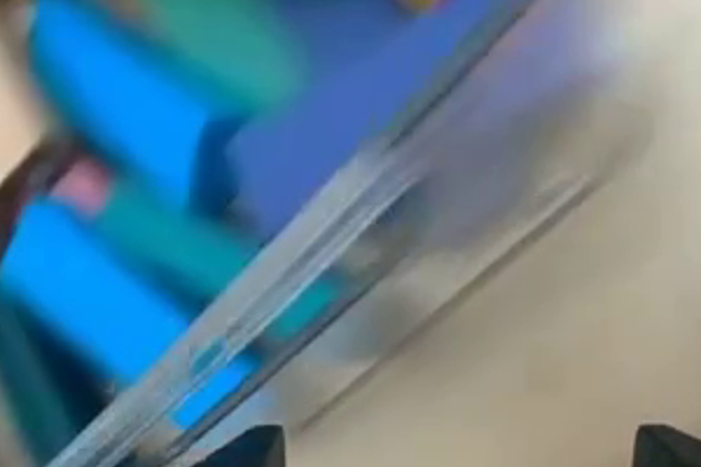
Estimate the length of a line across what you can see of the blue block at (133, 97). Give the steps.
True span ≈ 2.8 cm
Edge pixels: (96, 147), (165, 55)
Apparent span = √((165 − 96)² + (147 − 55)²) = 115 px
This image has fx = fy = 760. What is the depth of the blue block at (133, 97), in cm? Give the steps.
Distance = focal length × true span ÷ apparent span = 760 × 2.8 ÷ 115 = 18.5 cm
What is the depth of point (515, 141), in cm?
16.6
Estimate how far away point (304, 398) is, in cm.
19.2
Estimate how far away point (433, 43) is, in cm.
14.2
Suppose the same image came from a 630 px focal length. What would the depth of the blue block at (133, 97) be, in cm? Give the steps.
Distance = focal length × true span ÷ apparent span = 630 × 2.8 ÷ 115 = 15.3 cm
